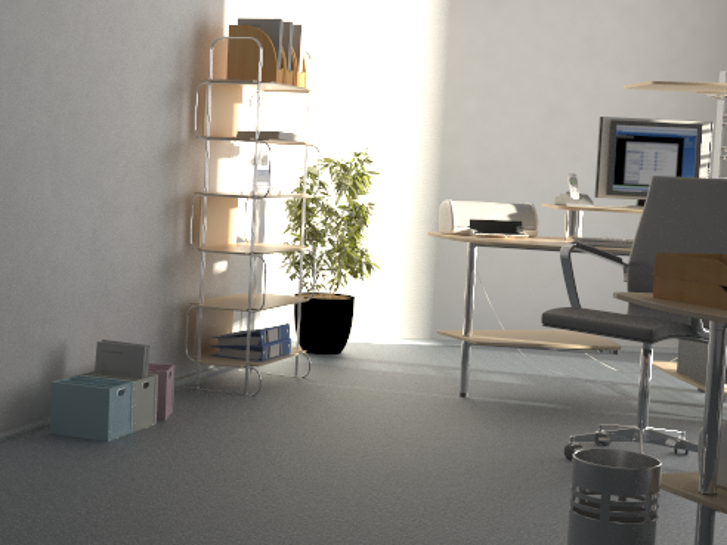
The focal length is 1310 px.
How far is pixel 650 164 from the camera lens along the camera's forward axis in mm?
6143

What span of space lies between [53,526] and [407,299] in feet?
14.0

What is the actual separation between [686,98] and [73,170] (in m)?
4.19

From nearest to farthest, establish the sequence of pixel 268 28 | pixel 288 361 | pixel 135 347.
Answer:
pixel 135 347, pixel 268 28, pixel 288 361

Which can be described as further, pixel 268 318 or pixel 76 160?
pixel 268 318

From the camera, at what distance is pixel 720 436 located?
127 inches

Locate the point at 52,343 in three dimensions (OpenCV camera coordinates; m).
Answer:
(-1.18, 0.27, 4.93)

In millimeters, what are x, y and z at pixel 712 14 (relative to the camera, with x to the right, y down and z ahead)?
(2046, -1518, 7789)

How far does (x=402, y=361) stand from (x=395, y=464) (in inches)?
95.7

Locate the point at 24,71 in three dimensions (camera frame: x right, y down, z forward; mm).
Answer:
(-1211, -718, 4618)

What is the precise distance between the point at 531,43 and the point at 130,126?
10.1 feet

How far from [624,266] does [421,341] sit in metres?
2.68

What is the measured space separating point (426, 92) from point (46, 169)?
327 cm

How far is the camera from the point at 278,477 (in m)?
4.31

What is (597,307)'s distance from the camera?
786cm

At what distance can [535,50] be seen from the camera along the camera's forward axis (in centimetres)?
767

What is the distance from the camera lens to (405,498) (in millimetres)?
4136

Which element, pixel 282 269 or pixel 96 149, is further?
pixel 282 269

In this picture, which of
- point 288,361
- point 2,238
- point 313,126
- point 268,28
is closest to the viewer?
point 2,238

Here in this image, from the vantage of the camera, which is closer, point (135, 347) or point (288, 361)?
point (135, 347)

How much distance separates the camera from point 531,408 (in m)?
5.83

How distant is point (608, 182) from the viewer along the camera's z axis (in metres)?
6.14

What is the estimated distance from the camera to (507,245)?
18.5 ft
